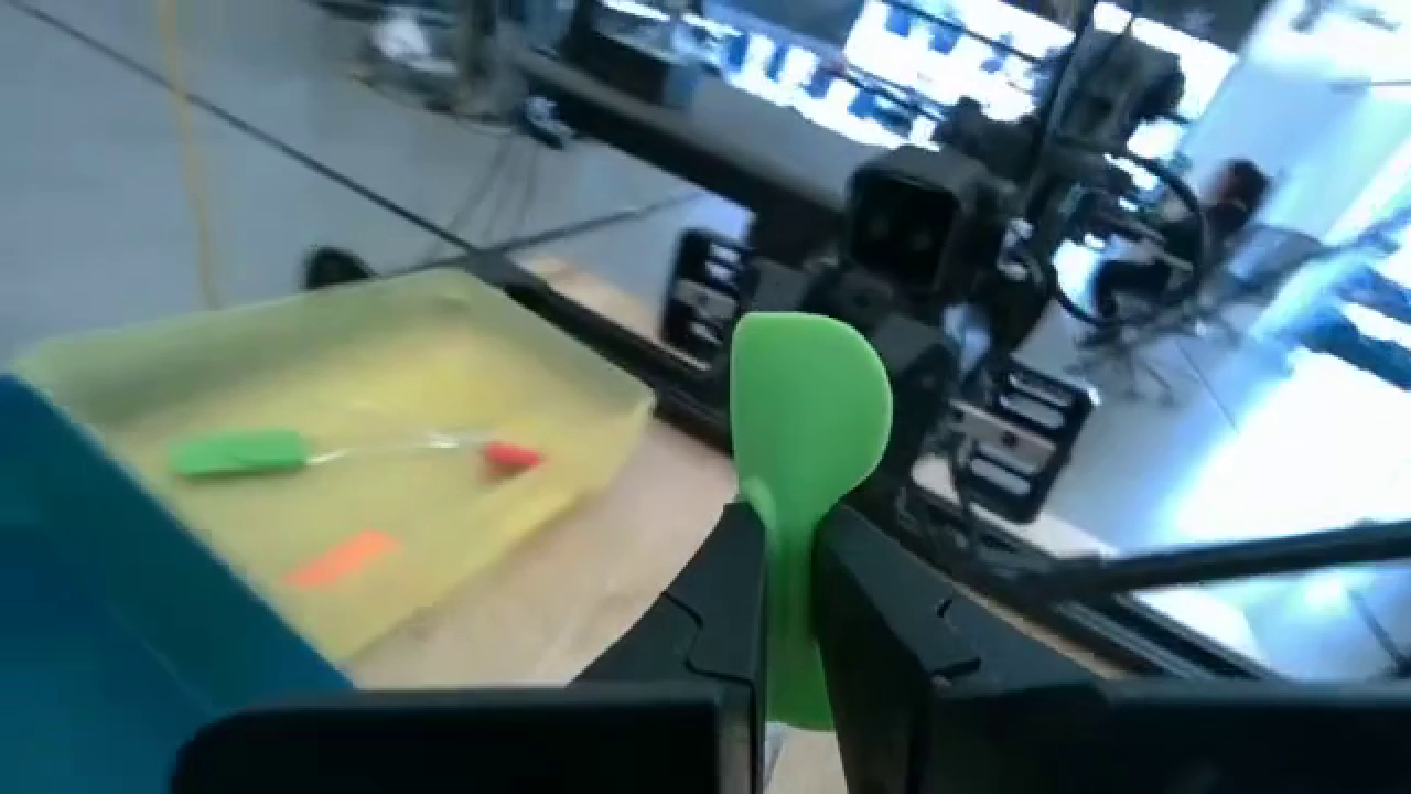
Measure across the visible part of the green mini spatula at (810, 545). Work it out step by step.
Real size ~ 5.9 cm
Opposite edges: (810, 316), (810, 728)
Size in pixels = 728 - 316 = 412 px
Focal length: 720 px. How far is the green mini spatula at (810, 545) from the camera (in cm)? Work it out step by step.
Depth = focal length * real size / size in pixels = 720 * 5.9 / 412 = 10.3 cm
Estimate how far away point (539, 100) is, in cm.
90.4
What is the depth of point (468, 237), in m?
2.718
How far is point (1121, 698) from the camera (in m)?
0.035
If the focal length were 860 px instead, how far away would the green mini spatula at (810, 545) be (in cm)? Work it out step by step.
Depth = focal length * real size / size in pixels = 860 * 5.9 / 412 = 12.3 cm
